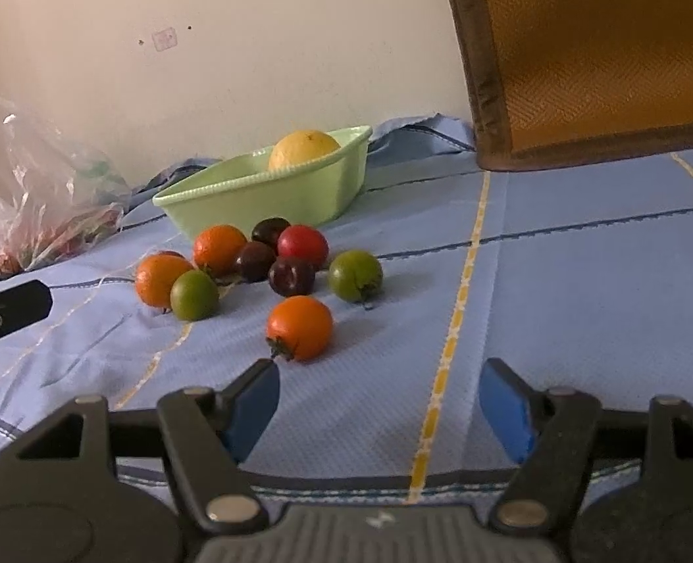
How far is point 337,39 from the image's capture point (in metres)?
0.486

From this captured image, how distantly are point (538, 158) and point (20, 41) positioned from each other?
73.6 centimetres

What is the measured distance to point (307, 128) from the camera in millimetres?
549

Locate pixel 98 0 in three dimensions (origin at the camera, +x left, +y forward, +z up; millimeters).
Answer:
(337, 514, 363)

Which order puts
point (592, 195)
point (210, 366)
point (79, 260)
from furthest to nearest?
point (79, 260), point (592, 195), point (210, 366)

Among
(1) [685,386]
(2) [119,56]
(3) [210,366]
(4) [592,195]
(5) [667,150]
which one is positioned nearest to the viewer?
(1) [685,386]

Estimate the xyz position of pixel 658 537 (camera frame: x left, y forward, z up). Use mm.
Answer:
(-37, 45, -32)

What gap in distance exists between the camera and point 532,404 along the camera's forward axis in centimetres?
9.0

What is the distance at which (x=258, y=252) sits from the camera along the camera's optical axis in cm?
30.5

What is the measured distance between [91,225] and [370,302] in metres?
0.460

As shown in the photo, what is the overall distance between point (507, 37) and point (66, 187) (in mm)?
547

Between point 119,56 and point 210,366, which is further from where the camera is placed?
point 119,56

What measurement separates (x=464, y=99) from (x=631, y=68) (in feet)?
0.601

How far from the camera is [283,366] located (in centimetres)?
21.6

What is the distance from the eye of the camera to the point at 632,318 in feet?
0.570

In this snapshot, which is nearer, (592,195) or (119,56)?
(592,195)

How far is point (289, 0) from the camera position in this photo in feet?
1.554

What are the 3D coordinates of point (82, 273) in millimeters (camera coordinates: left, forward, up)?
(261, 437, 4)

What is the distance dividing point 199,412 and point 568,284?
0.179 metres

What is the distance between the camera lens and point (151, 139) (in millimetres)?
602

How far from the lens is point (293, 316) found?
21.2 cm

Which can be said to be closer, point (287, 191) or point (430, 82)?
point (287, 191)

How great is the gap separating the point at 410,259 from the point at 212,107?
402mm
